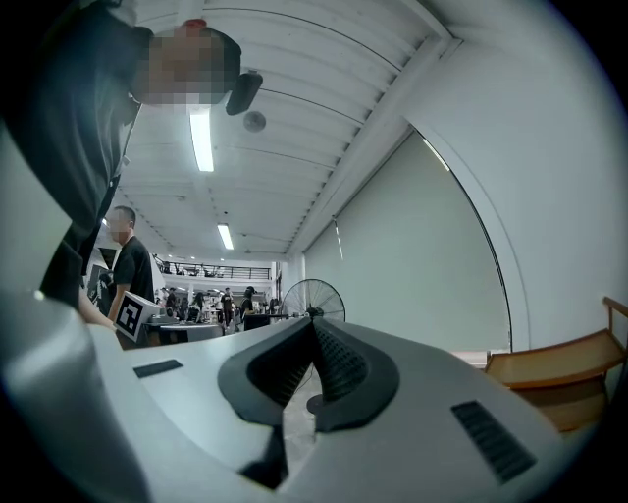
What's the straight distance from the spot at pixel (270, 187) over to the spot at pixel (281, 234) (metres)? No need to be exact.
1.3

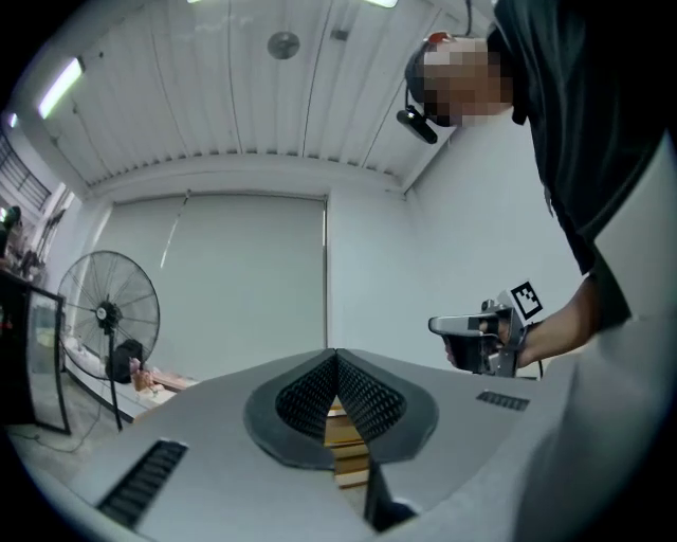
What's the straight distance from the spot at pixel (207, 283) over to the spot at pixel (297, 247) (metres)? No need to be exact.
0.9

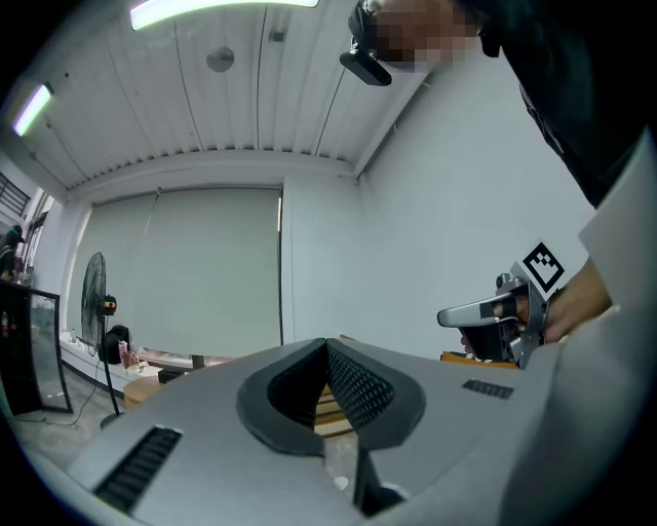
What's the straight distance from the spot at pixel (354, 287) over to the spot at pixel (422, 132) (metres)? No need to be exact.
1.6

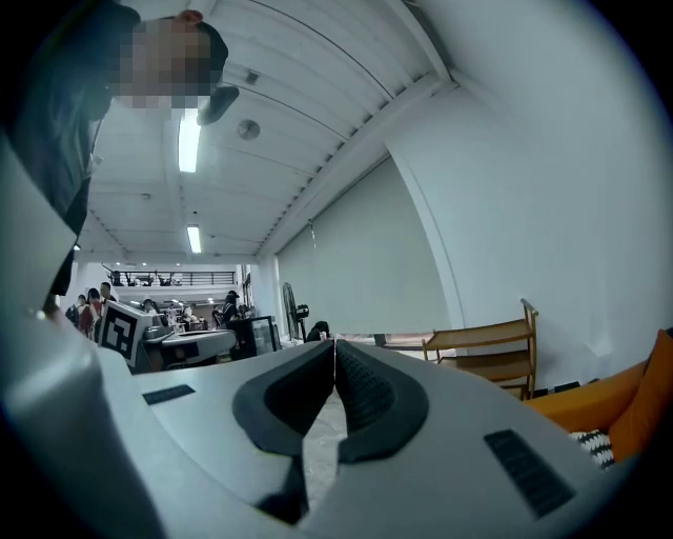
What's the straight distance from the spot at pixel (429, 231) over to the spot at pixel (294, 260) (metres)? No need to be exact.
2.3

